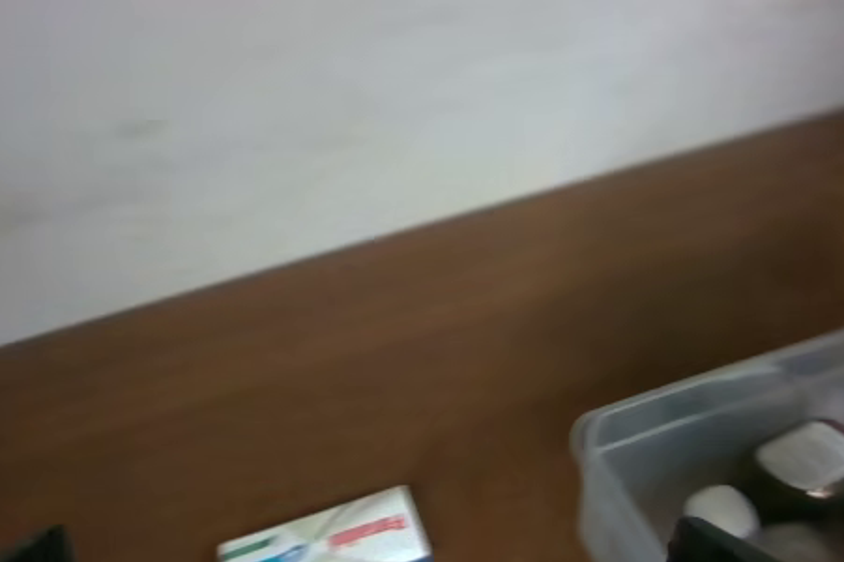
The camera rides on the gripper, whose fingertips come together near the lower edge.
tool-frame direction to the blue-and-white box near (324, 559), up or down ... Down.
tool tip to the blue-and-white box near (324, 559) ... 292mm.
